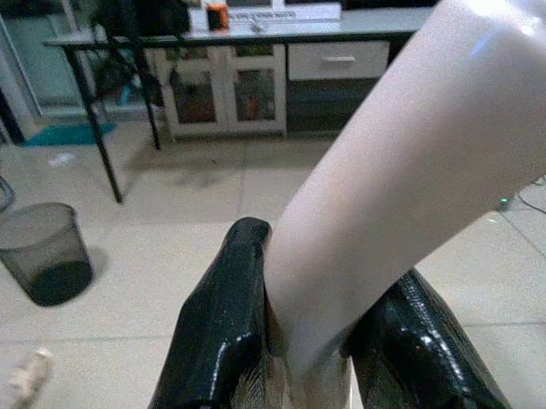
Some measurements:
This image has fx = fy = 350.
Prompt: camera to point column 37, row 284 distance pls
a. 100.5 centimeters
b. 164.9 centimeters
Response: a

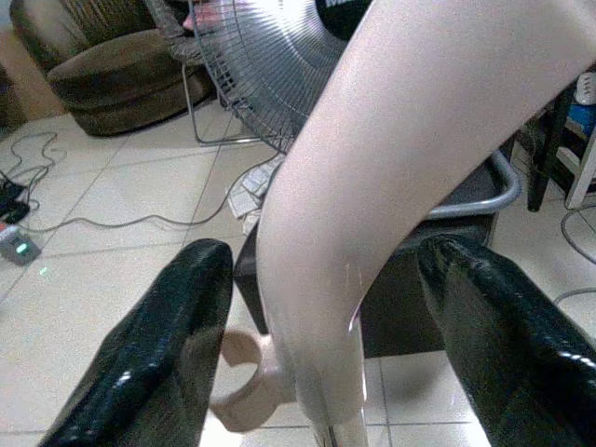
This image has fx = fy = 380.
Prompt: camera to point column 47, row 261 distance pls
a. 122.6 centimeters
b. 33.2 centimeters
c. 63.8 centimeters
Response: a

